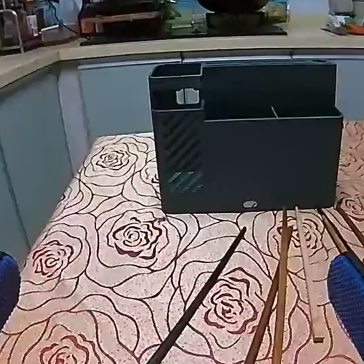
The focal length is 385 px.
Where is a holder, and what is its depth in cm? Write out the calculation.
Pixel: (249, 149)
Opposite edges: (155, 140), (341, 132)
Apparent span = √((341 - 155)² + (140 - 132)²) = 186 px
Physical span ≈ 20.6 cm
Distance from the camera = focal length × physical span / apparent span = 385 × 20.6 / 186 = 42.6 cm
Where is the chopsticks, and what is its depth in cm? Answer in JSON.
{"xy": [260, 329], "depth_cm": 27.3}
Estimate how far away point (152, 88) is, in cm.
40.0
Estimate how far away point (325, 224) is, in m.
0.391
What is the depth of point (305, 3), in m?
1.630
